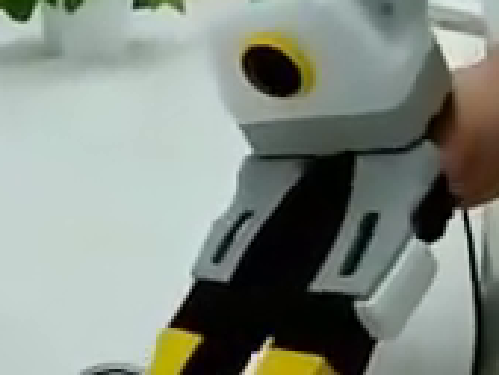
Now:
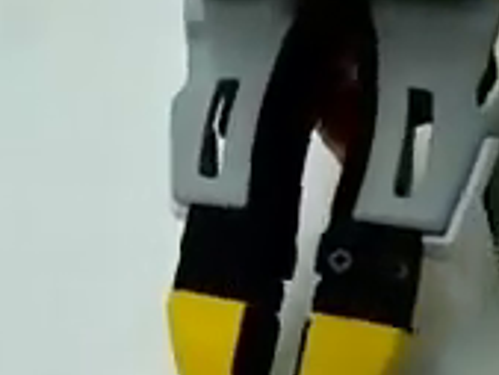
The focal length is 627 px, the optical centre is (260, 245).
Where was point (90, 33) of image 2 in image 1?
[221, 157]
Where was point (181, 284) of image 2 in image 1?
moved
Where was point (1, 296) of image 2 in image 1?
[142, 316]
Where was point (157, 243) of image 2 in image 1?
hidden
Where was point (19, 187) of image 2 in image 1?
[160, 254]
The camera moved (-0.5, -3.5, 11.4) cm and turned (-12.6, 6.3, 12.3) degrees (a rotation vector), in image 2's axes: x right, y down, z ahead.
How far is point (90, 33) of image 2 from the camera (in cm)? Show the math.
In image 1: (221, 157)
Lens distortion: too large to triangulate
Estimated depth ≈ 40.3 cm
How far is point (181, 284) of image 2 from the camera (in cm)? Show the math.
In image 1: it moved, so can't triangulate
Estimated depth ≈ 15.5 cm
